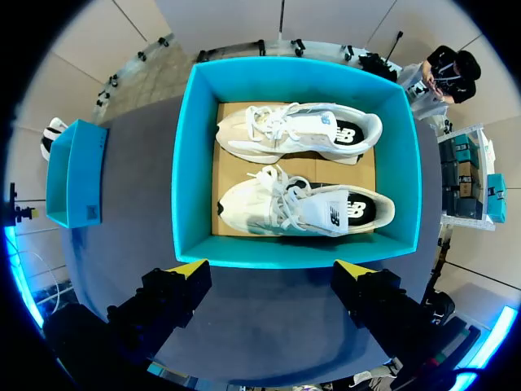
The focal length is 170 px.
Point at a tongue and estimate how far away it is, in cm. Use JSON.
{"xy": [324, 209], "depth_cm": 20.9}
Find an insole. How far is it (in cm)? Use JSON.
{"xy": [350, 134], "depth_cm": 28.8}
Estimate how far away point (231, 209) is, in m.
0.275
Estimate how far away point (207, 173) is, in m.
0.308
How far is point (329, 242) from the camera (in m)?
0.288
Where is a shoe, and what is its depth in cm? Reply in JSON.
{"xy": [257, 134], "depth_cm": 25.5}
